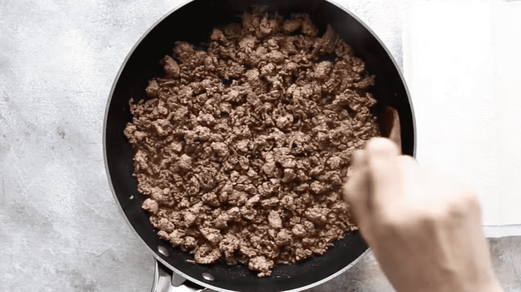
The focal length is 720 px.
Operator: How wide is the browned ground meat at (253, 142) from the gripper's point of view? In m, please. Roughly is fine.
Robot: About 0.25m.
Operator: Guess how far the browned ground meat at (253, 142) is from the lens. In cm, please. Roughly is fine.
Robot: About 69cm.
